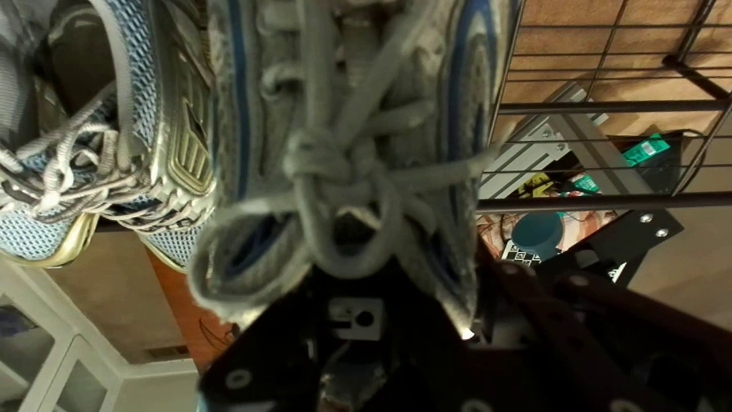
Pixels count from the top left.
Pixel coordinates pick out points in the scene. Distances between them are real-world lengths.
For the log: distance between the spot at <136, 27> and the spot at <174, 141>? Around 5.7 centimetres
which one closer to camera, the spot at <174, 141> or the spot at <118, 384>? The spot at <174, 141>
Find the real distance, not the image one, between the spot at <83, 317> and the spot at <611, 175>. Around 248.0 centimetres
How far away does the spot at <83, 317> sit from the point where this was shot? Around 215.2 centimetres
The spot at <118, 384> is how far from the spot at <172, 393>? Around 34.1 centimetres
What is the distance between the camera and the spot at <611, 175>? Around 50.7 centimetres
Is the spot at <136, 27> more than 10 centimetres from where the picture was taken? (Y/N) Y
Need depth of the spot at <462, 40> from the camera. Around 11.5 centimetres
